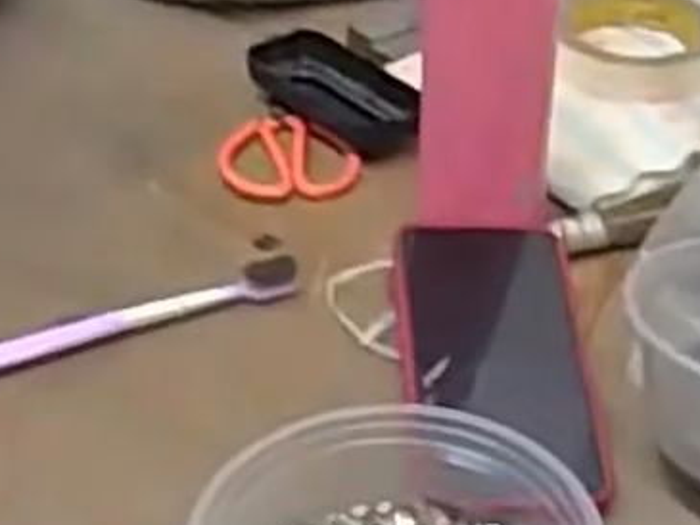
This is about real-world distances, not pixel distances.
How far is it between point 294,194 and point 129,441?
19.5 centimetres

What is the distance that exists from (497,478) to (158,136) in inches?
13.89

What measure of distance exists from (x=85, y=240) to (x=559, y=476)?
304 mm

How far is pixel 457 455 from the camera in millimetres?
493

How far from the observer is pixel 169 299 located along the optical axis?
26.31 inches

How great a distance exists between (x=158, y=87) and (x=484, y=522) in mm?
383

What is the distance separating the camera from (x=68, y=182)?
2.446 feet

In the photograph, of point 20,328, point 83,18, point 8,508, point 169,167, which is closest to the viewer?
point 8,508

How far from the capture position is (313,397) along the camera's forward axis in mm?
603

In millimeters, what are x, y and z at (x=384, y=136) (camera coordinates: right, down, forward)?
(18, -66, 771)

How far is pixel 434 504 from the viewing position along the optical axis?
0.531m

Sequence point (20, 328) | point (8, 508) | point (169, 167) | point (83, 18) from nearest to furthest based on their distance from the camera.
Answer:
point (8, 508) → point (20, 328) → point (169, 167) → point (83, 18)

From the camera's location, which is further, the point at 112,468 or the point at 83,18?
the point at 83,18

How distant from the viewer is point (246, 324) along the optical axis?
2.116 ft

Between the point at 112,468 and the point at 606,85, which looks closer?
the point at 112,468

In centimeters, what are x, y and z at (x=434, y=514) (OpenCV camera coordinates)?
(3.0, 9.2, 52.5)

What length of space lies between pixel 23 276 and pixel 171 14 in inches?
10.01

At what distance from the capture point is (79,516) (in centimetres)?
55.4

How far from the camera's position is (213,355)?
2.050 feet

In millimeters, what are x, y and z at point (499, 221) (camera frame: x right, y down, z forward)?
(71, -20, 686)

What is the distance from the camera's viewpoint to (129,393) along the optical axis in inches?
23.98

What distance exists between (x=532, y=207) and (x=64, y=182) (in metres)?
0.234
